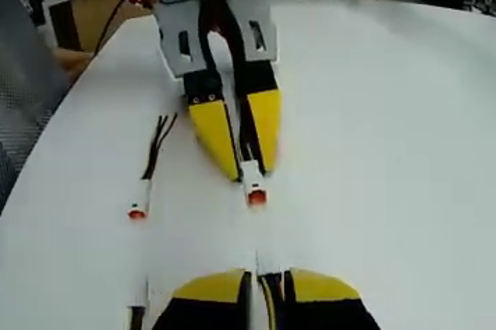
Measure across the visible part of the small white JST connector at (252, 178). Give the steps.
Real size ~ 2.7 cm
Edge pixels: (248, 160), (258, 205)
Apparent size = sqrt((258 - 248)**2 + (205 - 160)**2) = 46 px
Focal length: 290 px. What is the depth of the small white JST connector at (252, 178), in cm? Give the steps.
Distance from the camera = focal length * real size / apparent size = 290 * 2.7 / 46 = 17.0 cm
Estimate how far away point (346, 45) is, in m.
0.345
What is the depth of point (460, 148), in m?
0.187
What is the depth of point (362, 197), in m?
0.159
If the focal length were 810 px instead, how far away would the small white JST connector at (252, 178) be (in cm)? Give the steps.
Distance from the camera = focal length * real size / apparent size = 810 * 2.7 / 46 = 47.5 cm
